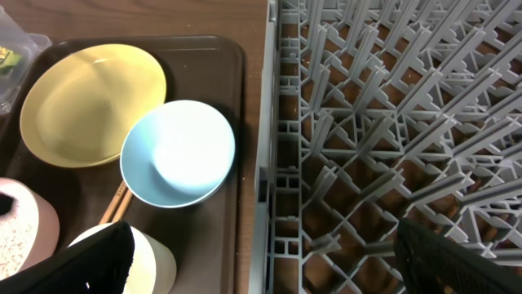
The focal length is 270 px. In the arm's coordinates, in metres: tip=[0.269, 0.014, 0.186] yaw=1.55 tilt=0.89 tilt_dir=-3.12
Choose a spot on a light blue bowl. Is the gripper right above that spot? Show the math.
Light blue bowl: at (178, 149)
Going straight down, the gripper lands at: (265, 259)
Gap right in the picture ≈ -0.106 m
Gap up in the picture ≈ 0.123 m
Picture right, in the arm's axes = (cos(yaw), sin(yaw)) = (cos(1.55), sin(1.55)) = (0.021, 1.000)
Picture up, in the arm's axes = (-sin(yaw), cos(yaw)) = (-1.000, 0.021)
Move = gap right · picture right + gap up · picture up = -0.106 · (0.021, 1.000) + 0.123 · (-1.000, 0.021) = (-0.125, -0.103) m
Goal = tip + move = (0.269, 0.014) + (-0.125, -0.103) = (0.144, -0.089) m
Distance to move = √((-0.125)² + (-0.103)²) = 0.162 m
Lined up (within 0.02 m)? 0.162 ≥ 0.02, so no
